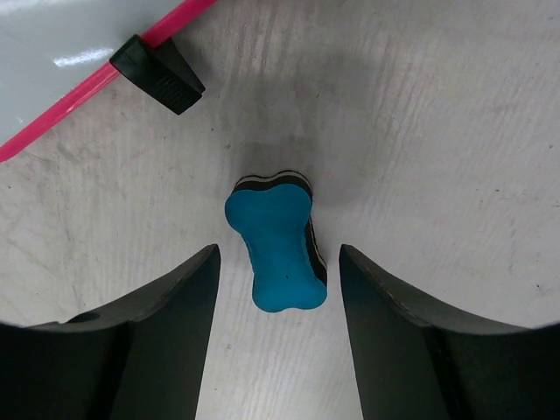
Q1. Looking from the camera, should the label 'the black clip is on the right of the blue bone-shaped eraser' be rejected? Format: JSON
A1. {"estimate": "yes"}

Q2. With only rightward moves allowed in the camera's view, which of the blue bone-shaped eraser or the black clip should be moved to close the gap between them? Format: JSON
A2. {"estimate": "the black clip"}

